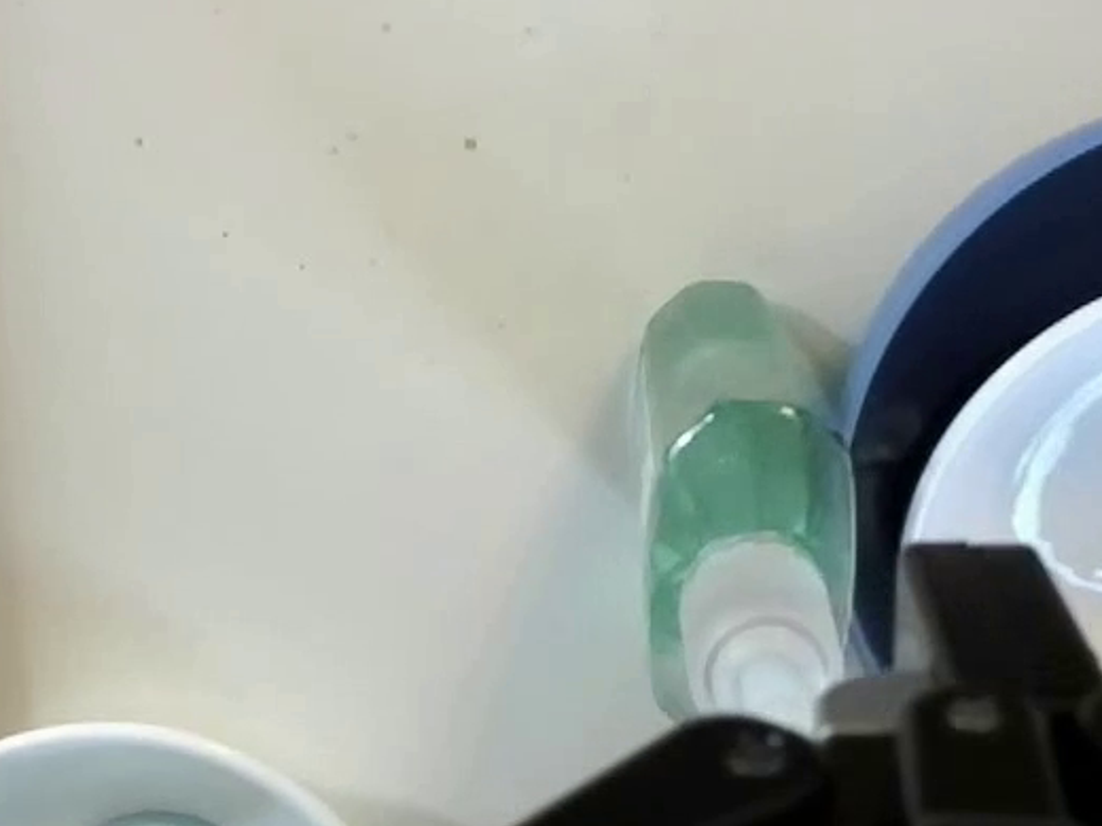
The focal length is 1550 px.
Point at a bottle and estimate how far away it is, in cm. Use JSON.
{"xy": [736, 433], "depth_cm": 29.9}
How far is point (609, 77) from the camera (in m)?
0.365
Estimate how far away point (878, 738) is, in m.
0.134
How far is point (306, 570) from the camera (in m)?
0.409
